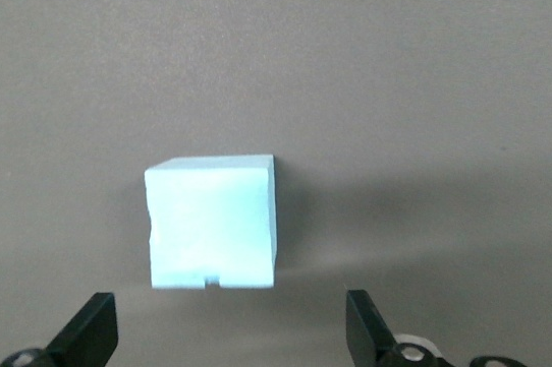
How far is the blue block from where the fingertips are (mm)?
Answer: 48 millimeters.
